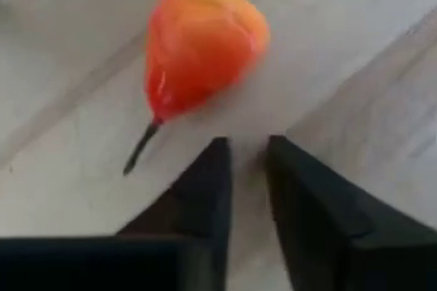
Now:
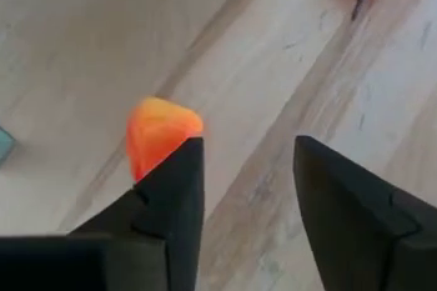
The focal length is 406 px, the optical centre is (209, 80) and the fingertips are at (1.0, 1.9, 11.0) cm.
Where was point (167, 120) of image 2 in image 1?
[225, 10]
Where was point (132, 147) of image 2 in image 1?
[157, 42]
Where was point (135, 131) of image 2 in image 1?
[167, 16]
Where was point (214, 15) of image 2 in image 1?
out of view
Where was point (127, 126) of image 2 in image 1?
[157, 10]
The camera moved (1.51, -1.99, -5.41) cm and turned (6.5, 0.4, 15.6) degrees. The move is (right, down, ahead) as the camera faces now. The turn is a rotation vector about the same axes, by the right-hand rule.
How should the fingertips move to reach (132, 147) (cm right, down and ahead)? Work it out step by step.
In image 1: (157, 42)
Lens distortion: small
Corrected for the turn = (157, 42) rotated by (-6.5, -0.4, -15.6) degrees = (152, 103)
Parallax in y = 103 - 147 = -44 px
Pixels from centre = 103 - 80 = 23 px
Depth = (focal length * move down - pixels from centre * move ahead) / parallax = (406 * (-1.99) - 23 * (-5.41)) / (-44) = (-807.94 - (-124.43)) / (-44) = -683.51 / (-44) = 15.5 cm
Right of the camera = (x - centre x) * depth / focal length = (132 - 209) * 15.5 / 406 = -2.9 cm
Down from the camera = (y - centre y) * depth / focal length = (147 - 80) * 15.5 / 406 = 2.6 cm
From the fingertips = (right, down, depth) - fingertips = (-2.9, 2.6, 15.5) - (1.0, 1.9, 11.0) = (-3.9, 0.7, 4.5) cm
Would the fingertips close on that exact spot? no
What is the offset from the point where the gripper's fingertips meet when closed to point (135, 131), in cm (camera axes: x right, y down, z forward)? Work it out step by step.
In image 1: (167, 16)
Lens distortion: small
Corrected for the turn = (167, 16) rotated by (-6.5, -0.4, -15.6) degrees = (155, 76)
Parallax in y = 76 - 131 = -55 px
Pixels from centre = 76 - 80 = -4 px
Depth = (focal length * move down - pixels from centre * move ahead) / parallax = (406 * (-1.99) - (-4) * (-5.41)) / (-55) = (-807.94 - 21.64) / (-55) = -829.58 / (-55) = 15.1 cm
Right of the camera = (x - centre x) * depth / focal length = (135 - 209) * 15.1 / 406 = -2.8 cm
Down from the camera = (y - centre y) * depth / focal length = (131 - 80) * 15.1 / 406 = 1.9 cm
From the fingertips = (right, down, depth) - fingertips = (-2.8, 1.9, 15.1) - (1.0, 1.9, 11.0) = (-3.8, 0.0, 4.1) cm
Would the fingertips close on that exact spot? no
